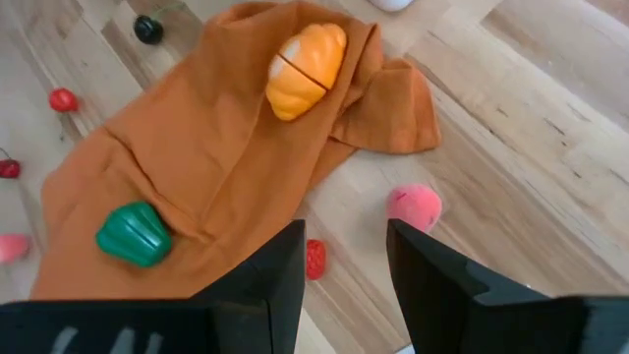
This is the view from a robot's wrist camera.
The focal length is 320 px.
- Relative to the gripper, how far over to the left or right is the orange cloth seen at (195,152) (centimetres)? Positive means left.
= 11.7
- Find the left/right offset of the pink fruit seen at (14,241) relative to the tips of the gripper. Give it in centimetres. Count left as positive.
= 33.3
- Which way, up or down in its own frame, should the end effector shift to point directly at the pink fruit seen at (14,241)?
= down
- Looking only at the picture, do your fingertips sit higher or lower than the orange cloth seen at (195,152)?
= lower
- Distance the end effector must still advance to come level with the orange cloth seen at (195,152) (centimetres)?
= 16.2
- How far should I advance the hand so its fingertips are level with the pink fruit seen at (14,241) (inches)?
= 7.5
